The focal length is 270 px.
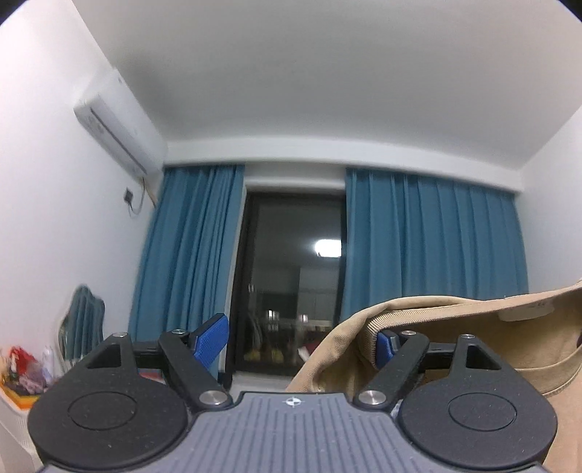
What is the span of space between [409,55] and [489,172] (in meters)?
1.24

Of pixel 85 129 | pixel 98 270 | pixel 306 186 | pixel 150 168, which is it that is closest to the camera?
pixel 85 129

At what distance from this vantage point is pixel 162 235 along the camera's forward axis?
6.097 ft

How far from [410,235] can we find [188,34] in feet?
6.16

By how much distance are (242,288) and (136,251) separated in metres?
0.84

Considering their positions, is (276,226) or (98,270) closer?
(98,270)

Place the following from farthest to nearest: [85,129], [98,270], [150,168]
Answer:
[150,168] > [98,270] > [85,129]

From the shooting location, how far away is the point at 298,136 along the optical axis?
186.0cm

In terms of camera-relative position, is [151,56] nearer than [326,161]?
Yes

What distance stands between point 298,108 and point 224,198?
2.697 ft

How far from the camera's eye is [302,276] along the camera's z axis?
1954 mm

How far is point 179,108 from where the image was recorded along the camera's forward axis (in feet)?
5.18

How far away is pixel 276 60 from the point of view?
1.23 meters

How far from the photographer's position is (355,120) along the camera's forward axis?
1.64m

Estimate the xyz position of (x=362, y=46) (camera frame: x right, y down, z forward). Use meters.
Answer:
(0.363, -1.070, 1.081)

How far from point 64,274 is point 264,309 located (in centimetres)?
136.0

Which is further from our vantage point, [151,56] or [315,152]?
[315,152]

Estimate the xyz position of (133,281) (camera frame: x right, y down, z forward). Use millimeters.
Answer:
(-1153, 204, 1724)

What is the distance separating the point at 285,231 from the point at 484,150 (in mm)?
1721

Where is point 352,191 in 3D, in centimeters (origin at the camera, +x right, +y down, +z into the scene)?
(42.6, -43.7, 189.4)

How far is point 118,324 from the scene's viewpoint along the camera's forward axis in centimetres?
154.3

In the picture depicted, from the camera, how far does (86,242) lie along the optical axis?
123.0 centimetres

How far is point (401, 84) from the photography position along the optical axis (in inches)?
50.21
